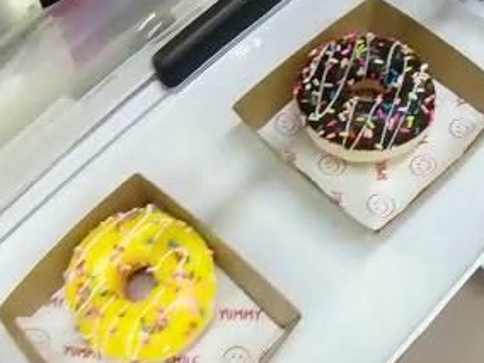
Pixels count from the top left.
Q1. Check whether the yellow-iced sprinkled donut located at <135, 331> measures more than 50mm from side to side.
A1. yes

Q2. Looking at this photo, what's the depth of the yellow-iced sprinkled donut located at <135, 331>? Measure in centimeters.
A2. 34.1cm

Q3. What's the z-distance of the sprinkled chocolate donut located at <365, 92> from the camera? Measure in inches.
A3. 15.3in

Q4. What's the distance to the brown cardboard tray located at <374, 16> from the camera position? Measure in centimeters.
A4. 43.6cm

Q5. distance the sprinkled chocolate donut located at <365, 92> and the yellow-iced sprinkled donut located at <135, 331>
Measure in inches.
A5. 8.1in

